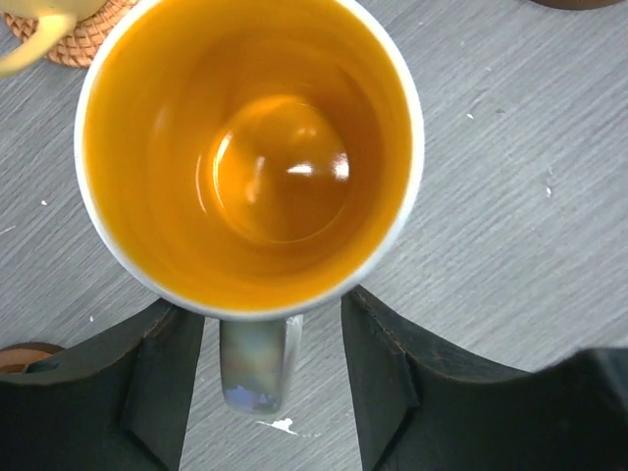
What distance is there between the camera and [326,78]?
151 millimetres

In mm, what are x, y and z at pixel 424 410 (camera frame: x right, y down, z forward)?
(17, 27, 67)

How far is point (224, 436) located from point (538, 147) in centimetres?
23.4

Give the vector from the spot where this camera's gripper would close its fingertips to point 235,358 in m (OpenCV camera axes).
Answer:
(-0.007, 0.016, -0.030)

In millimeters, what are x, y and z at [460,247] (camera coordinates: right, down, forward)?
(77, 7, 232)

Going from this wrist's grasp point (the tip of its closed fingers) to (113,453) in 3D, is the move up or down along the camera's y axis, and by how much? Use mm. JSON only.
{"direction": "down", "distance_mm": 17}

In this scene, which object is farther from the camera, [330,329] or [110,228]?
[330,329]

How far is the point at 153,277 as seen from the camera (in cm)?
10.5

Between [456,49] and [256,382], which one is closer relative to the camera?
[256,382]

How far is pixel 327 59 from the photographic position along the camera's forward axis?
13.4cm

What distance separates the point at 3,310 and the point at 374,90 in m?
0.252

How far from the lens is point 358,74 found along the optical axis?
0.124m

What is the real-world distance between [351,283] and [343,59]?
0.066 metres

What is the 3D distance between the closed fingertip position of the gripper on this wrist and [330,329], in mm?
97

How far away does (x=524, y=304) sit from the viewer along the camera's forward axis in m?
0.234

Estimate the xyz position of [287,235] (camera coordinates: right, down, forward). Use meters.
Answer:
(-0.014, 0.000, 0.213)

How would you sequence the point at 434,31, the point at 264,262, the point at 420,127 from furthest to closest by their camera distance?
the point at 434,31
the point at 264,262
the point at 420,127

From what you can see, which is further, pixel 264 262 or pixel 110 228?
pixel 264 262

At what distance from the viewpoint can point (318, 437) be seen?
0.243 m

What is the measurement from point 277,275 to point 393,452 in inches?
2.93

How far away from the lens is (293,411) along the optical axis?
24.1 centimetres

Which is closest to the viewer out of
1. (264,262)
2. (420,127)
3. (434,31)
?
(420,127)

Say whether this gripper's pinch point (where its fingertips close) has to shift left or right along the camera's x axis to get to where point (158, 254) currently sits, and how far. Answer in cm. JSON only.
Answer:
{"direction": "left", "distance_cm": 2.9}

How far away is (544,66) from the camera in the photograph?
0.224 m

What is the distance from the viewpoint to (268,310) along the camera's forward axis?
4.09 inches

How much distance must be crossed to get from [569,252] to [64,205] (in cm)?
27.9

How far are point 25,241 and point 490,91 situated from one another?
27.2 cm
